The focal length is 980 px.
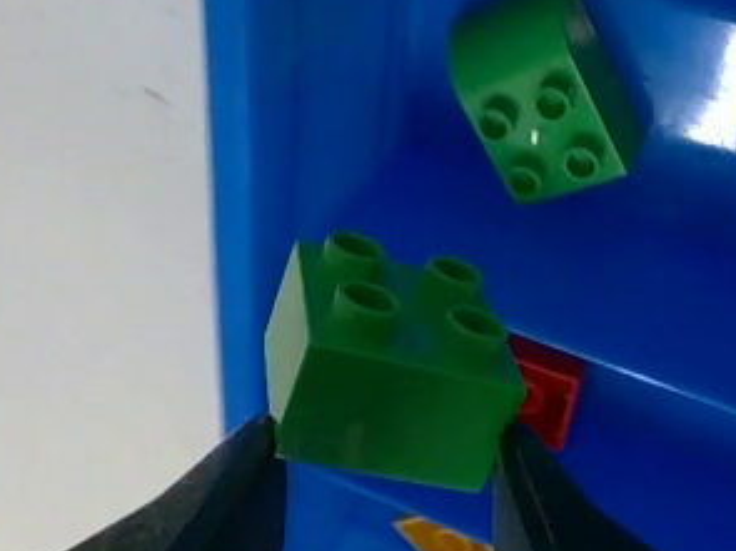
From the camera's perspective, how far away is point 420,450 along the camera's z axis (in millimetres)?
138

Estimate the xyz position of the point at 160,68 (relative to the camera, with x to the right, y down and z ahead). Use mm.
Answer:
(-64, -64, 313)

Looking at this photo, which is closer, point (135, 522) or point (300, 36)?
point (135, 522)

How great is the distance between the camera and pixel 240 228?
0.222 meters

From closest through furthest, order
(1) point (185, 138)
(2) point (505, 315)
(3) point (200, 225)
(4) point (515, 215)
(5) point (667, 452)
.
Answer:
(2) point (505, 315) < (4) point (515, 215) < (5) point (667, 452) < (1) point (185, 138) < (3) point (200, 225)

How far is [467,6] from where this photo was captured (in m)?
0.243

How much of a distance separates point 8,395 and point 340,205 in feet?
0.931

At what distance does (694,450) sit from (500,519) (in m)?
0.192

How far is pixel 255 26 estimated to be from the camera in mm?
193

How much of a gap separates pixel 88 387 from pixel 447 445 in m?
0.331

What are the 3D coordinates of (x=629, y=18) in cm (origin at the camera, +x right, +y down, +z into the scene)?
(6.1, -6.0, 22.8)

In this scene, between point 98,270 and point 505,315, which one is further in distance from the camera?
point 98,270

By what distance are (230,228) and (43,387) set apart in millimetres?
268

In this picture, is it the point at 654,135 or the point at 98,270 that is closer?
the point at 654,135

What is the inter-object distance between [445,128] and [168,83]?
3.89 inches

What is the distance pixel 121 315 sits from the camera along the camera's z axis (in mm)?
398

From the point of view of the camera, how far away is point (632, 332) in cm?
22.8

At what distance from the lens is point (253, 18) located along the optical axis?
0.191 m

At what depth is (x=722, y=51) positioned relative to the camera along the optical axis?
222 mm

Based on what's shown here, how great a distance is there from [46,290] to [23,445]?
0.125 meters

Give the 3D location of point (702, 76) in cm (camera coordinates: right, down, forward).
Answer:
(7.9, -4.7, 22.8)

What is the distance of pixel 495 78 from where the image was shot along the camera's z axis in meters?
0.231

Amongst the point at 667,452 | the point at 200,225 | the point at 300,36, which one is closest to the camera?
the point at 300,36
